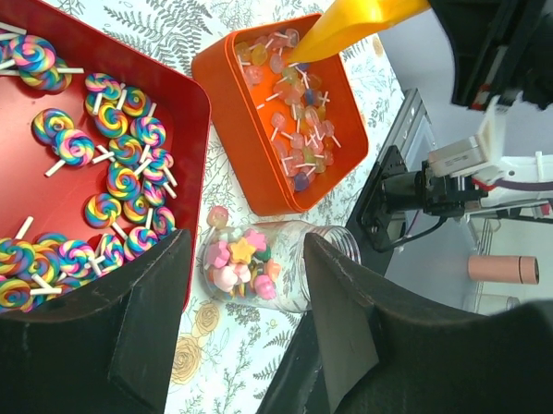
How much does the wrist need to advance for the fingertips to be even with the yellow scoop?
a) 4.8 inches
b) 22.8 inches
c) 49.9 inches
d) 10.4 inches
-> d) 10.4 inches
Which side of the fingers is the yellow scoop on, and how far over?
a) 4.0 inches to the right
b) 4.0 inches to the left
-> a) 4.0 inches to the right
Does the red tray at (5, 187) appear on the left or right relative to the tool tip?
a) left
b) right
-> a) left
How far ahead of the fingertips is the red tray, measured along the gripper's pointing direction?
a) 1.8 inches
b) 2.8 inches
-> b) 2.8 inches
